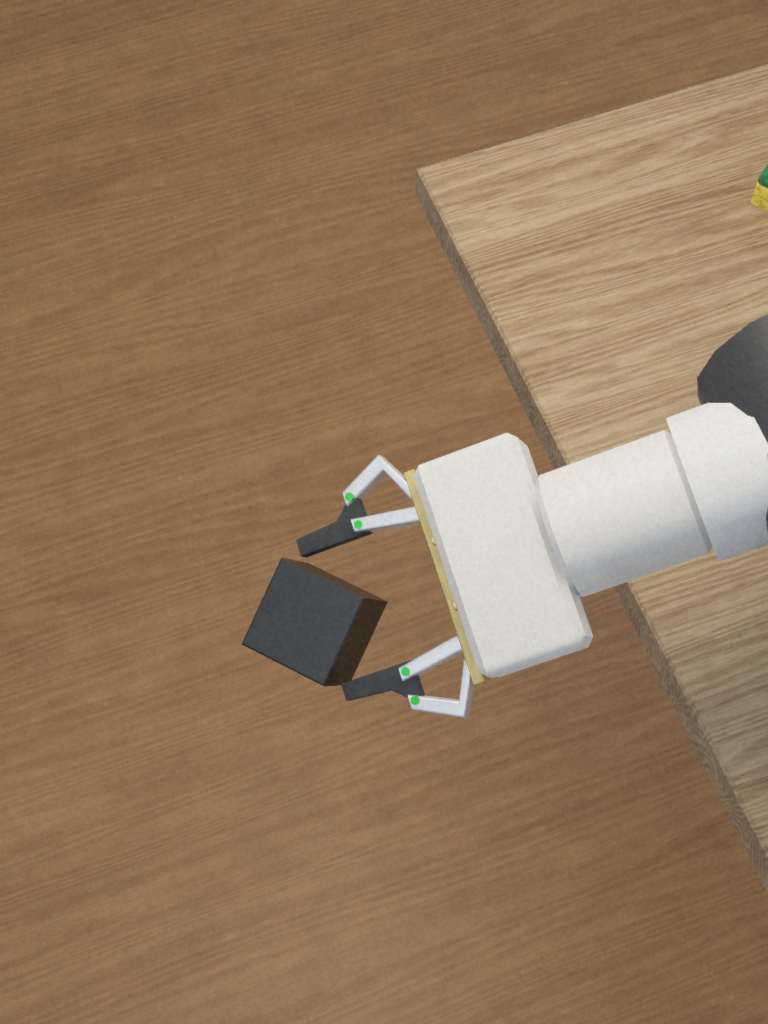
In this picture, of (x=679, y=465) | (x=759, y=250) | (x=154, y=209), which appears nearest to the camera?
(x=679, y=465)

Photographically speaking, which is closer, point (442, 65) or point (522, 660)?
point (522, 660)

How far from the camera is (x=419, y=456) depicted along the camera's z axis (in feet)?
6.220

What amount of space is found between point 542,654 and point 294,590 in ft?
0.419

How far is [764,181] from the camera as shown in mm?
992

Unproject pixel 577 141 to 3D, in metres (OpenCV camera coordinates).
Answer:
(0.133, -0.254, 1.042)

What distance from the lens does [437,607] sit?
179.9 centimetres

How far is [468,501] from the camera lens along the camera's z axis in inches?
29.33

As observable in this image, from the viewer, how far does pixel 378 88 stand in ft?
7.163

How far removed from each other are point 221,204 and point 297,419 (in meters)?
0.364

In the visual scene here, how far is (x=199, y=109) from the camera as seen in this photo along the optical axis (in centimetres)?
216.3

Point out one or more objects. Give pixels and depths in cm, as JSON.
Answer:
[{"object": "block", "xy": [314, 623], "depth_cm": 75.5}]

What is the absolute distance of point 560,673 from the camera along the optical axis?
1760 mm

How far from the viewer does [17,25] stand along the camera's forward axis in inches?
88.14

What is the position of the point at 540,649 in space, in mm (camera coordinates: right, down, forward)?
(75, 66, 729)

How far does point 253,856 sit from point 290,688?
0.199 meters

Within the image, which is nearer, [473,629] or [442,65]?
[473,629]

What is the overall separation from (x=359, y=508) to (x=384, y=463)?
26 mm
